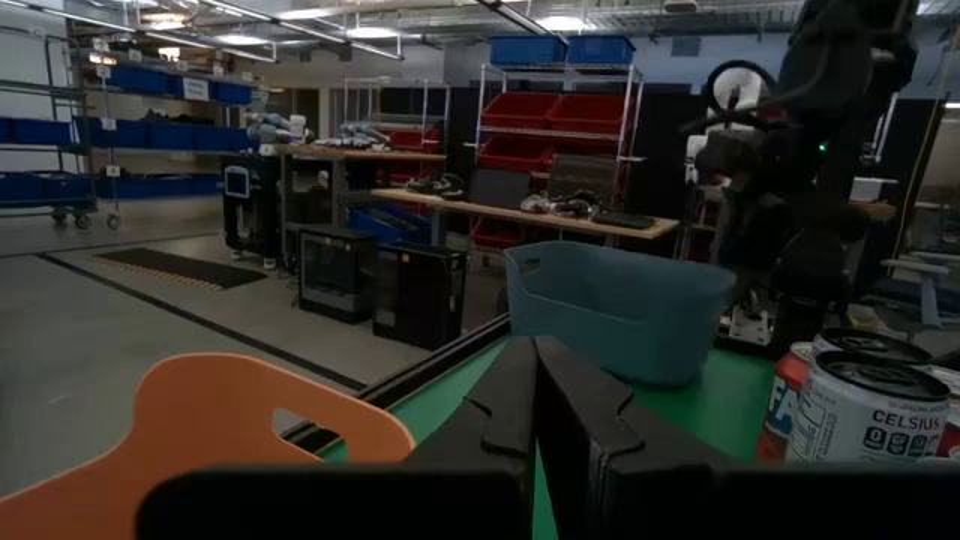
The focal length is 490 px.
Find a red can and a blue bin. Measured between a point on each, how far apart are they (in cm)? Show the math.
Red can: pixel (795, 362), depth ~ 35.7 cm
Blue bin: pixel (627, 305), depth ~ 71.7 cm
Gap in the image plane ~ 2.8 cm
Depth gap = 71.7 - 35.7 = 36.0 cm
Straight-line distance = sqrt(gap in the image plane**2 + depth gap**2) = sqrt(2.8**2 + 36.0**2) = 36.1 cm
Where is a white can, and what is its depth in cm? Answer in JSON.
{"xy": [875, 405], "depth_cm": 29.2}
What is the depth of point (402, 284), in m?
2.723
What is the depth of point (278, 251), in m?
3.780
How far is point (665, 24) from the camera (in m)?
4.289
